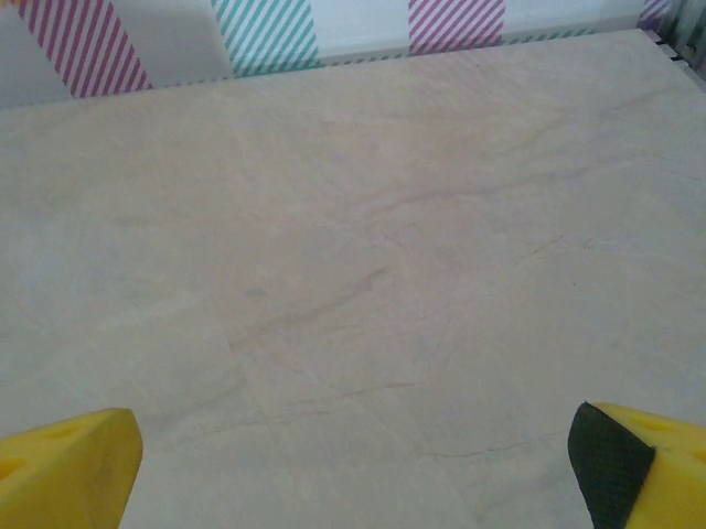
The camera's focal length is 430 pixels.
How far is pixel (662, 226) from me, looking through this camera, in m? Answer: 0.242 m
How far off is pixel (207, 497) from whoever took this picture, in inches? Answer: 7.2 in
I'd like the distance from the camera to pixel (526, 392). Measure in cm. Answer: 19.4 cm
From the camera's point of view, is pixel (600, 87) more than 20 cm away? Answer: yep
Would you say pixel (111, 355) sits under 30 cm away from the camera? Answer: yep
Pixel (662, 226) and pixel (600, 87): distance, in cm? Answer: 14.7 cm
